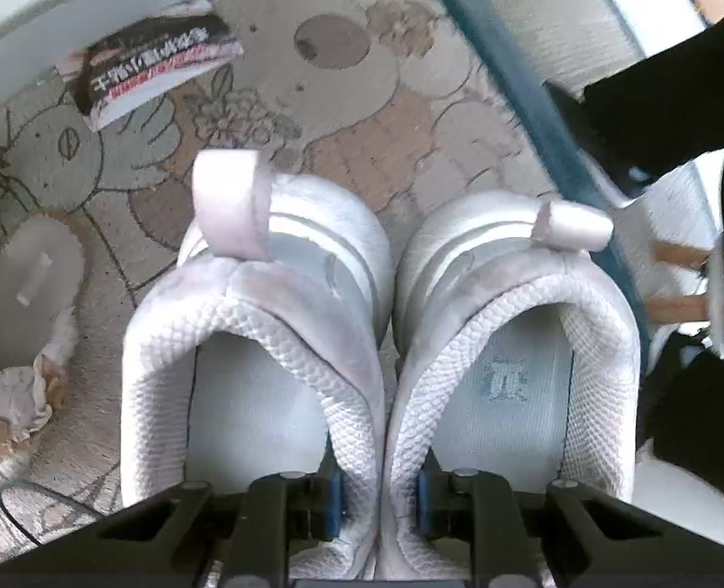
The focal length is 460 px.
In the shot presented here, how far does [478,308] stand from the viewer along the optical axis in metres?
0.102

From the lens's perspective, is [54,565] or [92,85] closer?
[54,565]

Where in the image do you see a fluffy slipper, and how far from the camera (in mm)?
(0, 315), 270 mm

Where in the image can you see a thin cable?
[12,519]

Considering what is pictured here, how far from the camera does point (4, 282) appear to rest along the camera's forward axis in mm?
273

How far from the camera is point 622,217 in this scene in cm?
69.4

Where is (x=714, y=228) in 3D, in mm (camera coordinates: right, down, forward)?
(919, -202, 919)

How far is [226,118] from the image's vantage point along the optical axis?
0.382 meters

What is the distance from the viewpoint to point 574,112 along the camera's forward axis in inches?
22.19

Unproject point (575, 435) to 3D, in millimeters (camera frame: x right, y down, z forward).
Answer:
(66, 43, 125)

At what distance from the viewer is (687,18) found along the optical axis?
42.27 inches

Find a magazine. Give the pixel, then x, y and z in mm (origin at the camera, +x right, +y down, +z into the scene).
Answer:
(151, 64), at (-196, -218, 350)

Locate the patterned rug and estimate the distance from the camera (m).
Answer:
[366, 125], 0.448 m

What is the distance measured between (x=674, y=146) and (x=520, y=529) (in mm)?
593

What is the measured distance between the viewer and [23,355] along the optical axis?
277mm

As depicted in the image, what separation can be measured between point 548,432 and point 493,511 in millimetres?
68

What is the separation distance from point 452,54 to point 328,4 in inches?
6.47

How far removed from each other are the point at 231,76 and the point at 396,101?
179mm

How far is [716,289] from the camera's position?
507 mm

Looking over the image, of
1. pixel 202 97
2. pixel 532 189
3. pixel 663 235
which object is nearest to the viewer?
pixel 202 97

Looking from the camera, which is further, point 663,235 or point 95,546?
point 663,235

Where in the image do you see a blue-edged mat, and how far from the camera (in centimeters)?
[512,59], 54.5 centimeters
